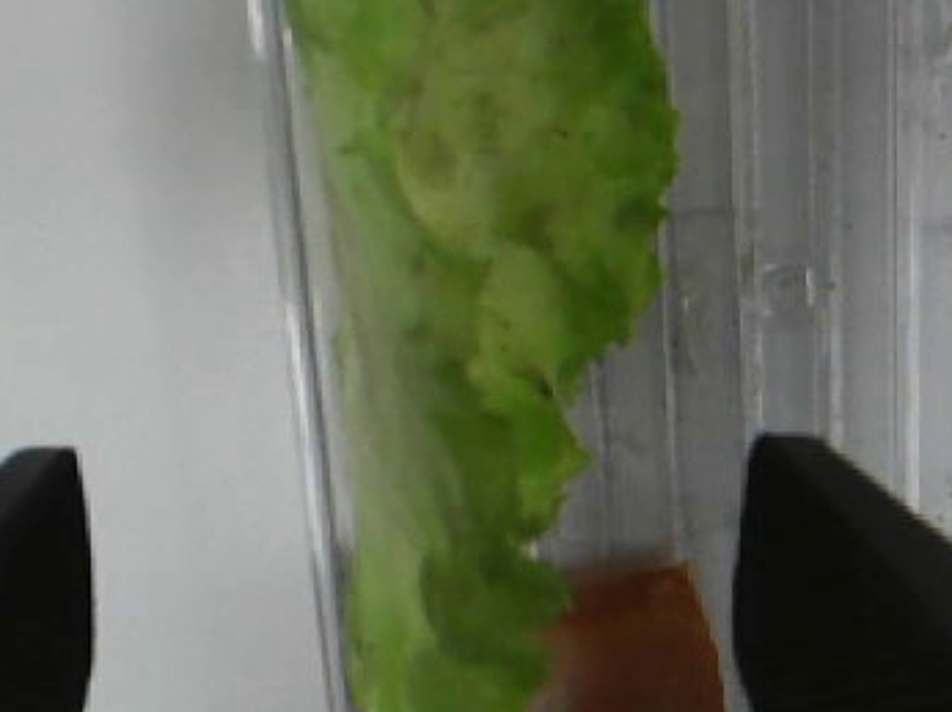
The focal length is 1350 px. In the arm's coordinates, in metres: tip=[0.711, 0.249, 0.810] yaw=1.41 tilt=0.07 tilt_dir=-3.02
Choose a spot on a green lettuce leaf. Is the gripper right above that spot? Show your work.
Green lettuce leaf: at (482, 70)
Spot straight below the gripper: (406, 519)
Offset right in the picture ≈ 0.010 m
Offset up in the picture ≈ 0.028 m
Picture right, in the arm's axes = (cos(yaw), sin(yaw)) = (cos(1.41), sin(1.41)) = (0.160, 0.987)
Picture up, in the arm's axes = (-sin(yaw), cos(yaw)) = (-0.987, 0.160)
Move = offset right × picture right + offset up × picture up = 0.010 × (0.160, 0.987) + 0.028 × (-0.987, 0.160) = (-0.026, 0.014) m
Target = tip + move = (0.711, 0.249) + (-0.026, 0.014) = (0.685, 0.263) m
Distance to move = √((-0.026)² + 0.014²) = 0.030 m
Lined up (within 0.02 m)? 0.030 ≥ 0.02, so no
